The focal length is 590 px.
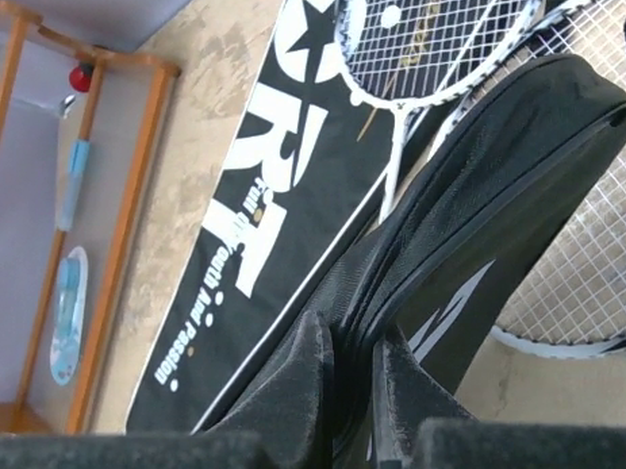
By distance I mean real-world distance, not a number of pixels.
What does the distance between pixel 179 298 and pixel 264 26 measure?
0.28 metres

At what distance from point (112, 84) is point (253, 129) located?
0.30 metres

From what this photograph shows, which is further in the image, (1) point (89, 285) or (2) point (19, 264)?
(2) point (19, 264)

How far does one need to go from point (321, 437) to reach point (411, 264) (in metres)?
0.06

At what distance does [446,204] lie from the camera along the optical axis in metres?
0.13

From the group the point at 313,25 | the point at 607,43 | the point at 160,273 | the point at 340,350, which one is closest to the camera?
the point at 340,350

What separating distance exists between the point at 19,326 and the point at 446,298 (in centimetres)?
81.1

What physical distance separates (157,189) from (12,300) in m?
0.31

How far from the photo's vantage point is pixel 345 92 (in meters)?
0.47

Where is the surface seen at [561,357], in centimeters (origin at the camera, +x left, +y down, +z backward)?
(-14.1, 6.9, -31.7)

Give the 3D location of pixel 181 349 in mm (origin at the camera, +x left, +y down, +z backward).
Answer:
(124, 110, -569)

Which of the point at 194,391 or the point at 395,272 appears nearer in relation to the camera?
the point at 395,272

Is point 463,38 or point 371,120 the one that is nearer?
point 463,38

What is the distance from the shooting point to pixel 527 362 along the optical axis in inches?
13.18

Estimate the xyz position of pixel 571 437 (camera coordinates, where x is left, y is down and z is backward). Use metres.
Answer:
(-0.015, 0.012, -0.032)

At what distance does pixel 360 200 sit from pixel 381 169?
29 millimetres

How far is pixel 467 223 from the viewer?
131 mm

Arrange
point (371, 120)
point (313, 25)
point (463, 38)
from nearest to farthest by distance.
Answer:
point (463, 38)
point (371, 120)
point (313, 25)

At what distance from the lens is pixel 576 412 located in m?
0.31

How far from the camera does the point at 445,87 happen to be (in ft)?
1.30

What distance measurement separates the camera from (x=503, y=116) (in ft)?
0.46

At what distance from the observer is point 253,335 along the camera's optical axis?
499mm

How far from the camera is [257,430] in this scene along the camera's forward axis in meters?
0.08
